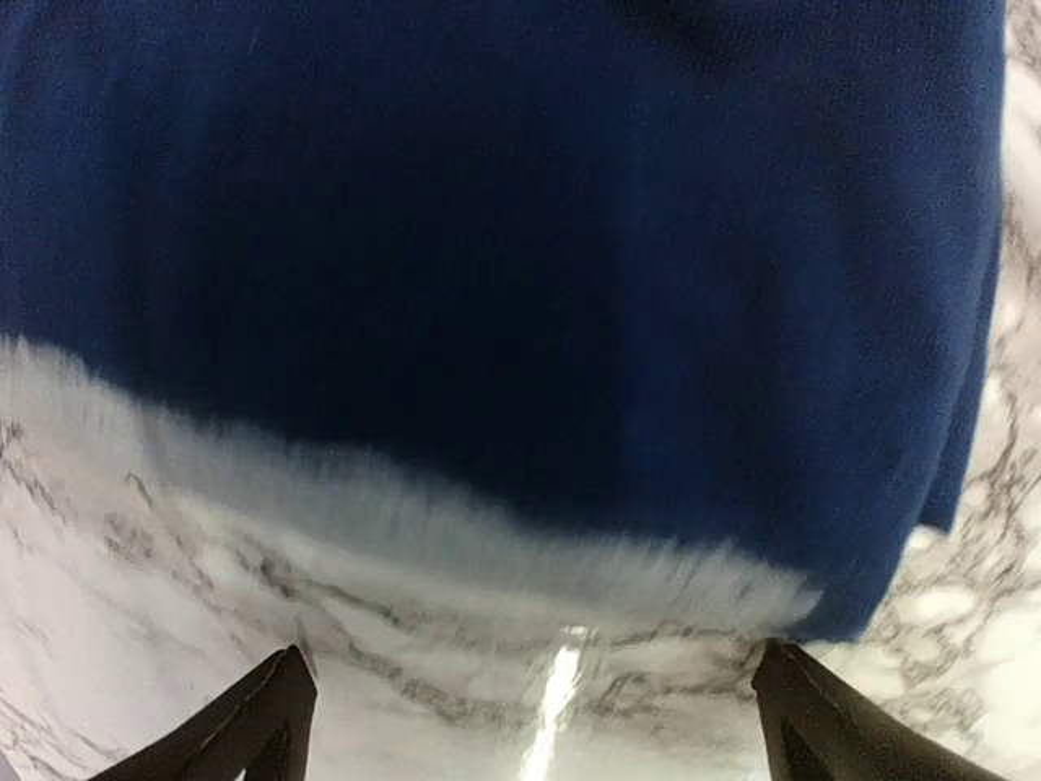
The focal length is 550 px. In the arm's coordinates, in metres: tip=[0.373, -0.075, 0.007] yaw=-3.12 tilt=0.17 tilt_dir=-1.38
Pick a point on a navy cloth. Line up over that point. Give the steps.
Navy cloth: at (641, 269)
Going straight down, the gripper lands at: (536, 679)
Error right in the picture ≈ 0.016 m
Error up in the picture ≈ 0.074 m
Picture right, in the arm's axes = (cos(yaw), sin(yaw)) = (cos(-3.12), sin(-3.12)) = (-1.000, -0.022)
Picture up, in the arm's axes = (-sin(yaw), cos(yaw)) = (0.022, -1.000)
Move = error right * picture right + error up * picture up = 0.016 * (-1.000, -0.022) + 0.074 * (0.022, -1.000) = (-0.014, -0.074) m
Goal = tip + move = (0.373, -0.075) + (-0.014, -0.074) = (0.359, -0.149) m
Length of the move = sqrt((-0.014)^2 + (-0.074)^2) = 0.075 m
Lined up to begin with (within 0.02 m)? 0.075 >= 0.02, so no
